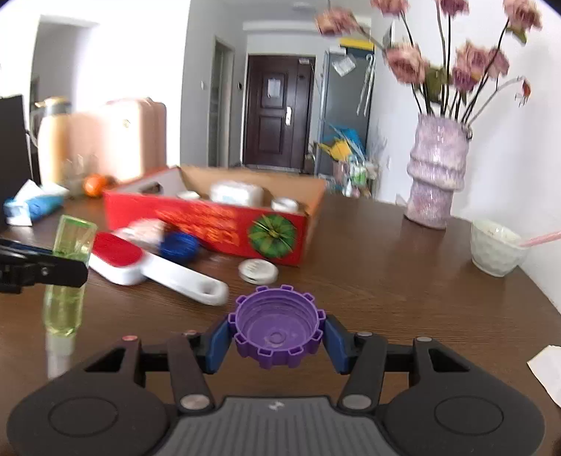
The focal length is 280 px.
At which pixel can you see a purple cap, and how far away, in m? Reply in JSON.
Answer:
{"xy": [276, 328], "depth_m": 0.134}

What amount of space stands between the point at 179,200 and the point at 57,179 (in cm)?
67.7

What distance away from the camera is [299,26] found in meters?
3.661

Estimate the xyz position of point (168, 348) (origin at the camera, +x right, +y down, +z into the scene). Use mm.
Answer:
(-38, 39, 80)

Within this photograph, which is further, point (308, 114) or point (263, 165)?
point (263, 165)

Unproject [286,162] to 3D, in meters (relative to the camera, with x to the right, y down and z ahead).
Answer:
(0.103, -1.188, 4.874)

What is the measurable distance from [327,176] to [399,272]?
9.192ft

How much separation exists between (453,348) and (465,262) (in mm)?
247

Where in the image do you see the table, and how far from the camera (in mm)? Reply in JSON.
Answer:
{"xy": [406, 285], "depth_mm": 322}

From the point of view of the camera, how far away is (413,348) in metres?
0.081

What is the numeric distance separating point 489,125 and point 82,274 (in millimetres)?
892

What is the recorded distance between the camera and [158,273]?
274 mm

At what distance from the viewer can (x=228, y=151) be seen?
14.213 ft

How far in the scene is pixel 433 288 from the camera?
12.56 inches

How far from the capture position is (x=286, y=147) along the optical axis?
4769mm

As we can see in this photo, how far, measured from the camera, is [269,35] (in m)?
4.006

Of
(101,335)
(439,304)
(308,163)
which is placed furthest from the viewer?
(308,163)

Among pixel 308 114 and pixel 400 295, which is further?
pixel 308 114

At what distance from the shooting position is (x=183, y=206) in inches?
13.66
